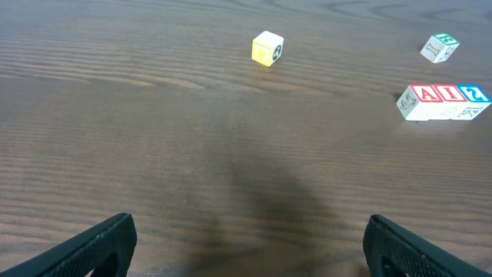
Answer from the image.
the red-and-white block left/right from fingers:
Right 21.6 cm.
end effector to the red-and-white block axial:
19.8 cm.
